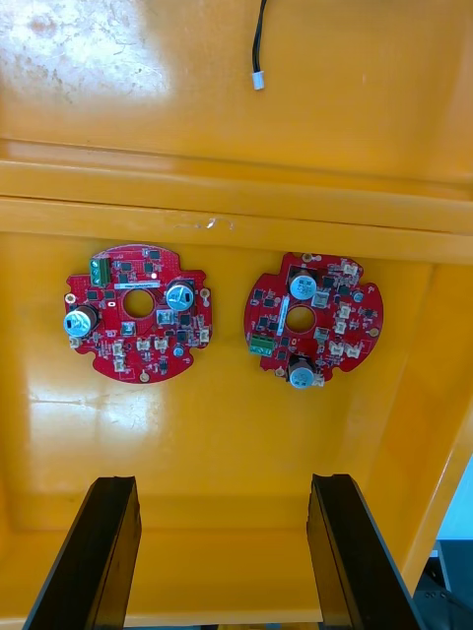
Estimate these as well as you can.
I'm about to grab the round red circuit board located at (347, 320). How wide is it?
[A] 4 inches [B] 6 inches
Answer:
[A] 4 inches
